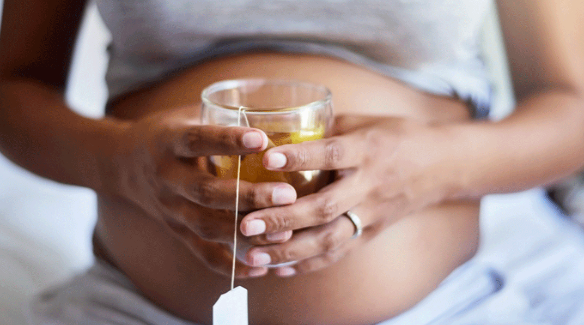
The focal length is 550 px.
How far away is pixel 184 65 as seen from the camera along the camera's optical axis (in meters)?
0.72

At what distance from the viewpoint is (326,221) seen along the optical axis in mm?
460

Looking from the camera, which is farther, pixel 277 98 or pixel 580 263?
pixel 580 263

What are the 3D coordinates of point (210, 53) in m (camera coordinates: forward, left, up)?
(0.70, 0.10, 0.14)

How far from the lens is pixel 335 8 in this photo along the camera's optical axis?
64 cm

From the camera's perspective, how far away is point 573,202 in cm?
127

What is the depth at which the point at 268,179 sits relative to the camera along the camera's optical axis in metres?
0.45

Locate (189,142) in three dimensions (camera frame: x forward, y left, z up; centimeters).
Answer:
(44, 8, 2)

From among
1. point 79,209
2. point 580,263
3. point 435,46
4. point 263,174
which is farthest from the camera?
point 79,209

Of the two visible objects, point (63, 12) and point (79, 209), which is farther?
point (79, 209)

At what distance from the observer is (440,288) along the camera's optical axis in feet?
2.17

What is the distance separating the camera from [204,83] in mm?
647

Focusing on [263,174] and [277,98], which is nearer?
[263,174]

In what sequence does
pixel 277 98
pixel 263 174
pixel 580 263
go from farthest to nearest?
pixel 580 263 → pixel 277 98 → pixel 263 174

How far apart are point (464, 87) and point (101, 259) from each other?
0.54m

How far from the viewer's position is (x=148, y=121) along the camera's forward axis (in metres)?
0.54

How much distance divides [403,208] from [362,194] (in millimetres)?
94

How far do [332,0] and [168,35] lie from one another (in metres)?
0.20

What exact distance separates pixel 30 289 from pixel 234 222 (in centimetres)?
56

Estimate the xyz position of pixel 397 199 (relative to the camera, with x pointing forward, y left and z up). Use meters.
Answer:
(0.56, -0.11, -0.04)

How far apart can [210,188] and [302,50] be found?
0.96 ft

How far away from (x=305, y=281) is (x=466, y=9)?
0.37 m

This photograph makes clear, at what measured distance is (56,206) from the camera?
1.12 metres
